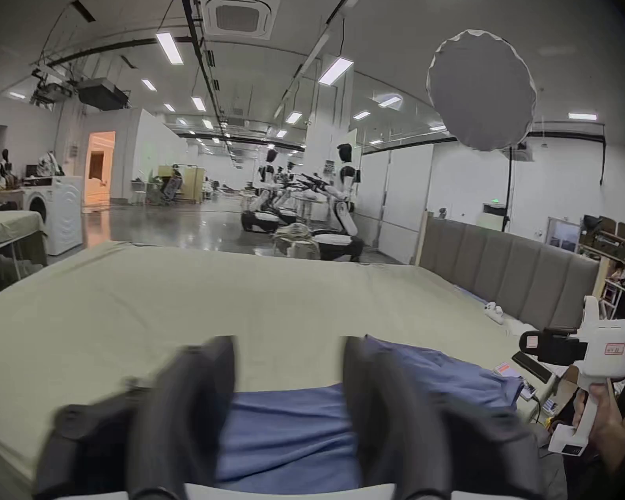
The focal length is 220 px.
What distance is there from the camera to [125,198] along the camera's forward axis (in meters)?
5.17

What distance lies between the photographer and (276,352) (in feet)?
1.49

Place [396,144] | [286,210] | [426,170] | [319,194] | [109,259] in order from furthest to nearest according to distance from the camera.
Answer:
1. [396,144]
2. [286,210]
3. [319,194]
4. [426,170]
5. [109,259]

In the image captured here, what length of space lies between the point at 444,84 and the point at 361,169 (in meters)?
3.34

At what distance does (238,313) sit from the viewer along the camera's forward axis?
57.4cm

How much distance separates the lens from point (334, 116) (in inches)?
230.58

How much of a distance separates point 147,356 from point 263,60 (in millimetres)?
7982

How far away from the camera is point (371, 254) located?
144.11 inches

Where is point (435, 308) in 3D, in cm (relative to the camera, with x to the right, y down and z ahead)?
(49.8, 23.4, 80.5)

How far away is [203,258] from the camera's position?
948 millimetres

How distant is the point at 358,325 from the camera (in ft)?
2.05

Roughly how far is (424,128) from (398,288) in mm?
10192

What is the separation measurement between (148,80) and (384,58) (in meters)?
8.20

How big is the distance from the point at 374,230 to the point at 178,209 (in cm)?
533.1

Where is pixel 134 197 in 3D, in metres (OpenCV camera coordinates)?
(-5.448, -1.596, 5.296)

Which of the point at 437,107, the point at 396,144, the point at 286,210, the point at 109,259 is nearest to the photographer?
the point at 109,259

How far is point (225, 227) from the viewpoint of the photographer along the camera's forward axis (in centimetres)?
424.6

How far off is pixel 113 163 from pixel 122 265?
23.656ft

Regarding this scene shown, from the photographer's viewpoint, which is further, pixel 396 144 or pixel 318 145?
pixel 396 144

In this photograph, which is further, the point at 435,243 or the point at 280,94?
the point at 280,94

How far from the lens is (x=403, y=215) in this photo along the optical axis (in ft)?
10.47

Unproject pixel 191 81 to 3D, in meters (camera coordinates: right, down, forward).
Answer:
(-4.176, -6.097, 5.693)

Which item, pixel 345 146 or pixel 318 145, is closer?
pixel 345 146
